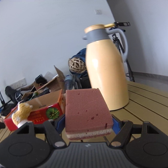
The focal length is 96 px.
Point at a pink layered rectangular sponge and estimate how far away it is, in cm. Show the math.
Location: (86, 111)
Opposite edges: (65, 115), (110, 112)
Apparent span = √((110 - 65)² + (115 - 112)²) = 45 px
Actual span ≈ 6.2 cm
Depth = focal length · actual span / apparent span = 96 · 6.2 / 45 = 13.2 cm
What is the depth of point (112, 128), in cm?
11.7
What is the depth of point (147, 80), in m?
2.063
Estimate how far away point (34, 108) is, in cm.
56.5
